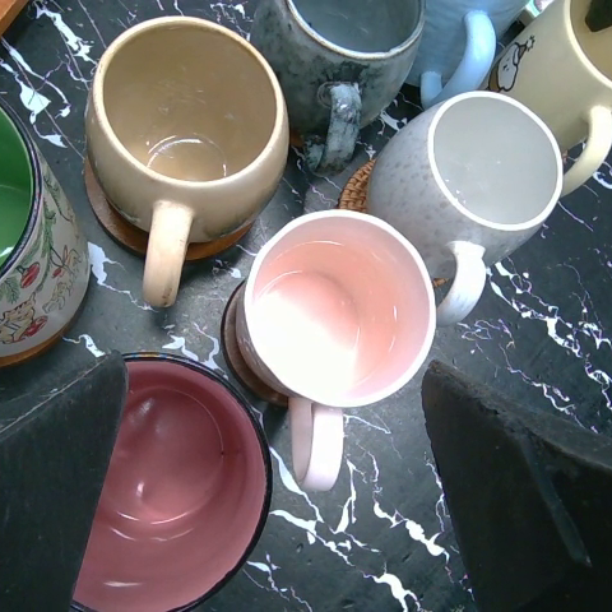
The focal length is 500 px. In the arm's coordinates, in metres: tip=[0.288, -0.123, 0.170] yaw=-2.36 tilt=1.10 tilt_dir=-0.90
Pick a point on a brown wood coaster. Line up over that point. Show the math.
Brown wood coaster: at (353, 194)
Spot straight below the gripper: (220, 396)
Error right in the picture: about 0.083 m
Error up in the picture: about 0.133 m
Picture right, in the arm's axes = (cos(yaw), sin(yaw)) = (cos(-2.36), sin(-2.36)) = (-0.710, -0.704)
Picture up, in the arm's axes = (-sin(yaw), cos(yaw)) = (0.704, -0.710)
Move = error right * picture right + error up * picture up = 0.083 * (-0.710, -0.704) + 0.133 * (0.704, -0.710) = (0.035, -0.153) m
New position = tip + move = (0.288, -0.123) + (0.035, -0.153) = (0.323, -0.276) m
Length of the move = sqrt(0.035^2 + (-0.153)^2) = 0.157 m
Lined up to begin with (within 0.02 m)? 0.157 >= 0.02, so no
